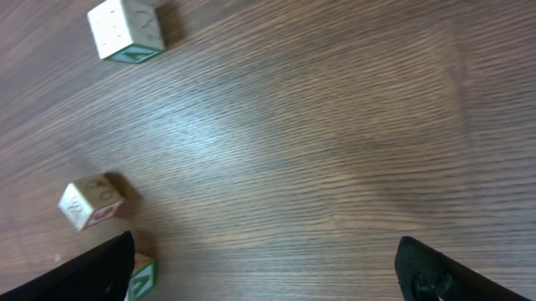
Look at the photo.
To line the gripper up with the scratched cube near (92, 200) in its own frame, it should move 13 centimetres left and 5 centimetres down.
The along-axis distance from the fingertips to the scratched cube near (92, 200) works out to 10 centimetres.
